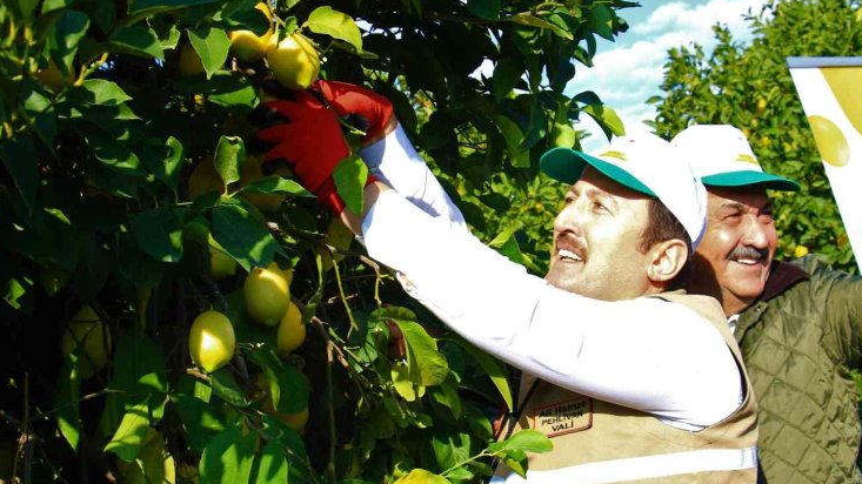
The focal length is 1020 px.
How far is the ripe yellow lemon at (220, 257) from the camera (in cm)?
130.7
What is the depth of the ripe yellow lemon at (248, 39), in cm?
136.2
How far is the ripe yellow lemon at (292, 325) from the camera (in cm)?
143.6
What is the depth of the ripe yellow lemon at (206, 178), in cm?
135.9
